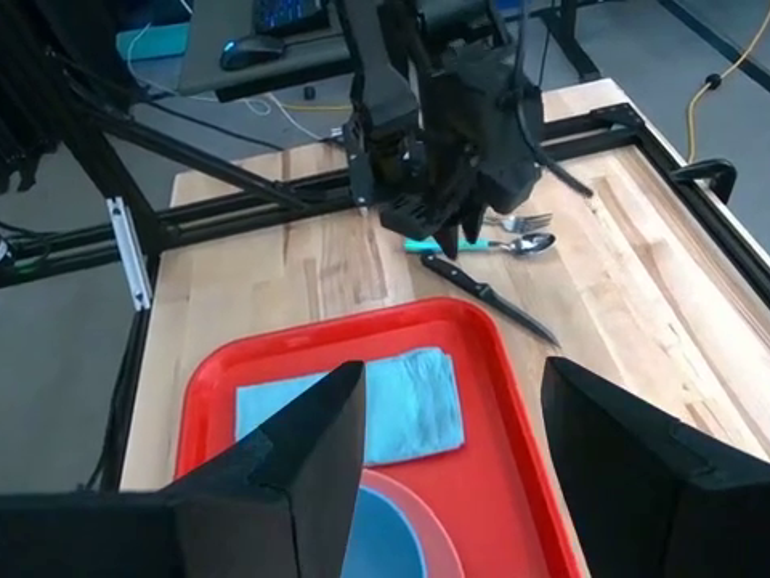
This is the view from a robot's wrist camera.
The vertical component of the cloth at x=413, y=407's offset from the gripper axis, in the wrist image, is 9.7 in down.
